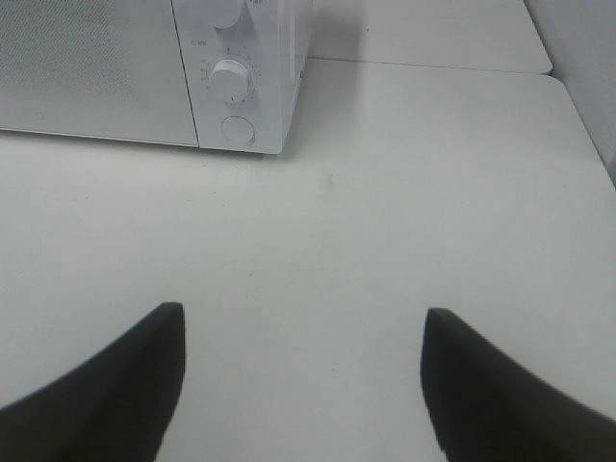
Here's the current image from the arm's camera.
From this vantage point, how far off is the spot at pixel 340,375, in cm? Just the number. 37.1
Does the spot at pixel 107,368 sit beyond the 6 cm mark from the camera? yes
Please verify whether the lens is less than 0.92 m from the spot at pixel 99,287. yes
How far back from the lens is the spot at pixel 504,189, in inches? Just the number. 20.2
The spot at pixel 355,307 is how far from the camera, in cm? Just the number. 41.1
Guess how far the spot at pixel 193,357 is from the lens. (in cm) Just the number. 37.9
